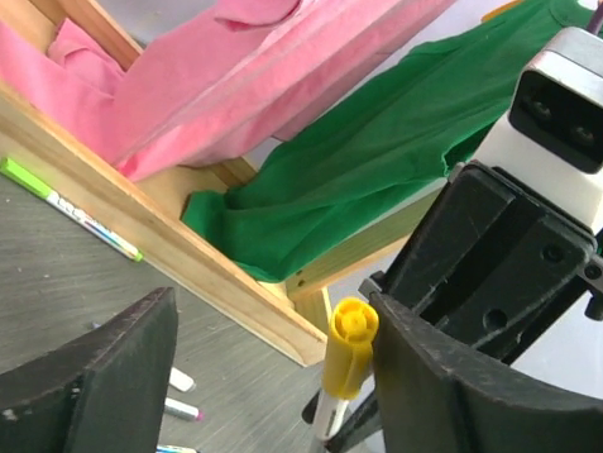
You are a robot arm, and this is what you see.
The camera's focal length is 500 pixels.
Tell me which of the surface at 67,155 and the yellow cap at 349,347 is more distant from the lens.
the surface at 67,155
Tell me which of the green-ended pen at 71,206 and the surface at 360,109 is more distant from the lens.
the surface at 360,109
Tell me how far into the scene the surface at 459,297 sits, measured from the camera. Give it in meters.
0.205m
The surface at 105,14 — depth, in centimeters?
52.5cm
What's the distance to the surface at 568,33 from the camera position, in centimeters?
18.5cm
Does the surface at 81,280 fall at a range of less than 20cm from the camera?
no
